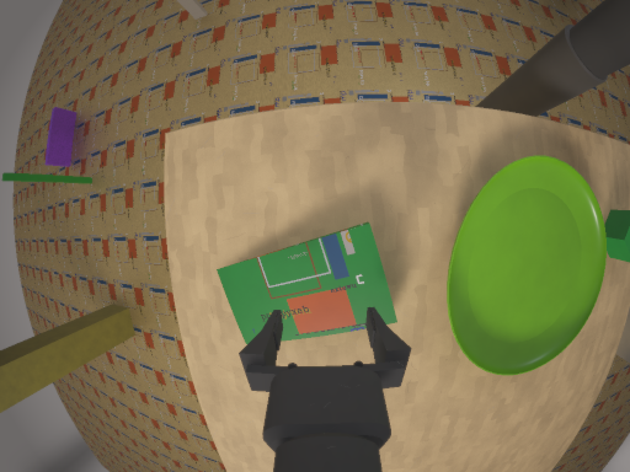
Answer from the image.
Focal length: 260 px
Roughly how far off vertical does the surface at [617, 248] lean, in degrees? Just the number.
0
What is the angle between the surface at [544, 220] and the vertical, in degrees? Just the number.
90
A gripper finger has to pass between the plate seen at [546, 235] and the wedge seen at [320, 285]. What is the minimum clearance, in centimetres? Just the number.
4.6
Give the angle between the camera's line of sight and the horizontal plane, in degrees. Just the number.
79
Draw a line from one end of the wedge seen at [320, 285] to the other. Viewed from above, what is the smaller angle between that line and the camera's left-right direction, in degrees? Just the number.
18
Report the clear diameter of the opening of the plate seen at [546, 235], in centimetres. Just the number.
22.1
